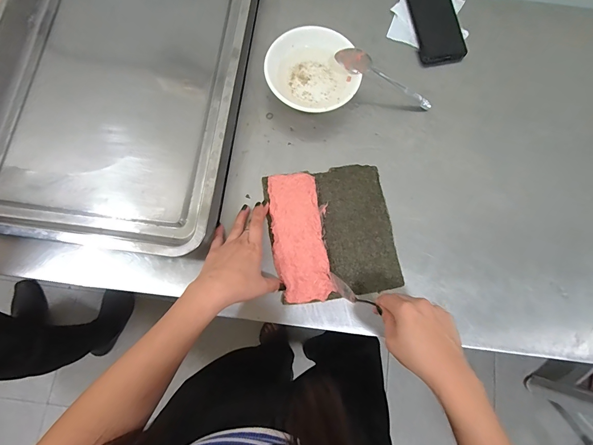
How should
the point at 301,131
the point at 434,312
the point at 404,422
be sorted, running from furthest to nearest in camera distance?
the point at 404,422
the point at 301,131
the point at 434,312

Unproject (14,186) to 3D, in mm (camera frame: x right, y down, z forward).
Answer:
(-428, -54, 492)

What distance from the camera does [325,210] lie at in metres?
0.491

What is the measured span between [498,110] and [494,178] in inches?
4.72

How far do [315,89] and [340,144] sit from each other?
3.93 inches

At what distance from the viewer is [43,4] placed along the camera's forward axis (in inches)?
21.35

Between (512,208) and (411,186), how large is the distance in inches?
6.51

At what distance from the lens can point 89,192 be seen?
49.5 cm

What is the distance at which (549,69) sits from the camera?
55.0cm

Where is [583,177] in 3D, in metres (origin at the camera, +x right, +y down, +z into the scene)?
(0.462, -0.073, 0.522)

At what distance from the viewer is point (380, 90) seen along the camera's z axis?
21.07 inches

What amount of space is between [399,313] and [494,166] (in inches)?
13.13

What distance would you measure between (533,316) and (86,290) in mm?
1366

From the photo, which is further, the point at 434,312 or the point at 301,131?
the point at 301,131

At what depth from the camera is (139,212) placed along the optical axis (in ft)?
1.593

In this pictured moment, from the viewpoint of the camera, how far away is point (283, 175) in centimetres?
49.6

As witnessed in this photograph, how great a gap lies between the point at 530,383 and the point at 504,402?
0.401ft

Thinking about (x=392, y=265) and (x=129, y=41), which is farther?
(x=129, y=41)

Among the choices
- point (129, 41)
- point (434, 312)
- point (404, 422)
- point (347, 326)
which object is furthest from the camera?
point (404, 422)

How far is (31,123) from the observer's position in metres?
0.517

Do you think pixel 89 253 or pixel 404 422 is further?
pixel 404 422

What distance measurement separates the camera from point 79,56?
1.847ft

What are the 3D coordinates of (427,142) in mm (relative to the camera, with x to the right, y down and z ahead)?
(215, -131, 531)
